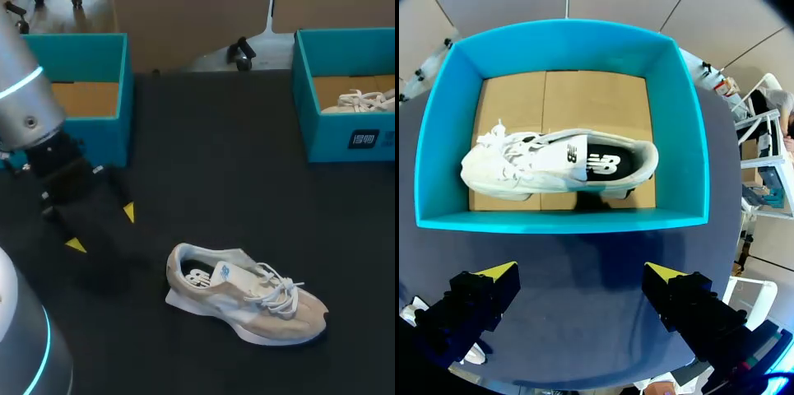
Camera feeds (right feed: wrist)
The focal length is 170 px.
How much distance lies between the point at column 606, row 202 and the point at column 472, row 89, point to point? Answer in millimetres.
349 millimetres
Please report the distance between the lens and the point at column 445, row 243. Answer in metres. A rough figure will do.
0.25 metres
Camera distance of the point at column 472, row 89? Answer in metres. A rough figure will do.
0.22 metres
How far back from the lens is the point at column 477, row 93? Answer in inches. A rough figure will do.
10 inches
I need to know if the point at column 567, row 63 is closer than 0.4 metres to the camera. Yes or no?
Yes
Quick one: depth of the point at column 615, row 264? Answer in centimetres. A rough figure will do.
31 centimetres
